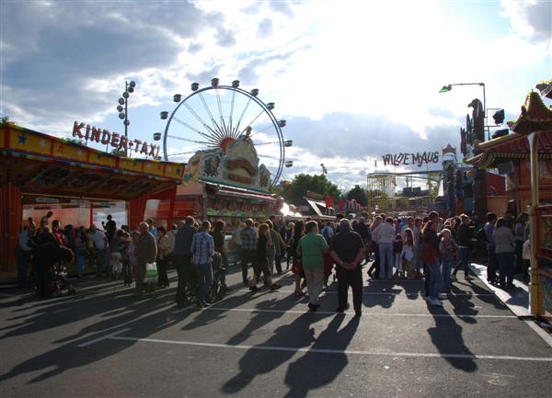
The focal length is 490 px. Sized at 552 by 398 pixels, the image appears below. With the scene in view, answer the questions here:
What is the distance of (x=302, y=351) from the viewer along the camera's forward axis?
6254 millimetres

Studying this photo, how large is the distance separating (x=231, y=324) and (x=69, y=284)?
5392 mm

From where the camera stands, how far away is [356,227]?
48.7 ft

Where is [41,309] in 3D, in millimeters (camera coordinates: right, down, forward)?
(-4490, 2117, 9406)

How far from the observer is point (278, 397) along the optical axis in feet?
15.1

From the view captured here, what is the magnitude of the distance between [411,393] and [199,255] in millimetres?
5604

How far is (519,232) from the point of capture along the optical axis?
43.4ft

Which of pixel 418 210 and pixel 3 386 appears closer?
pixel 3 386

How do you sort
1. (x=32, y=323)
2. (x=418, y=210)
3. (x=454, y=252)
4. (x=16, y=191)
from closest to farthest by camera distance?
(x=32, y=323) → (x=454, y=252) → (x=16, y=191) → (x=418, y=210)

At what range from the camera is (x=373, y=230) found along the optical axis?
14.6 m

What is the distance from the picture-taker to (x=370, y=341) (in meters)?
6.74

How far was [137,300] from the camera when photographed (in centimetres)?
1051

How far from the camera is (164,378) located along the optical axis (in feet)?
17.1

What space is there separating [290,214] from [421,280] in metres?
23.6

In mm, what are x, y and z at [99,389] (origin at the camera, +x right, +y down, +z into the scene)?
(-1749, 1891, 4871)

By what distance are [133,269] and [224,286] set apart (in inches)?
104

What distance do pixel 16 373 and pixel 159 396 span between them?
74.7 inches

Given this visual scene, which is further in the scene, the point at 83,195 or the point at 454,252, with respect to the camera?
the point at 83,195

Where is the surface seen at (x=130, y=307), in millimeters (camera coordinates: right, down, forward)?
(-2859, 2128, 9617)

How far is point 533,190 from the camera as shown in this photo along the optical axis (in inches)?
333

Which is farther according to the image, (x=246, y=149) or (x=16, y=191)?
(x=246, y=149)

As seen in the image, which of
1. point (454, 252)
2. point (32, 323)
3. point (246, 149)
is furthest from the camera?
point (246, 149)

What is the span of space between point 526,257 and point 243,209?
22538 mm
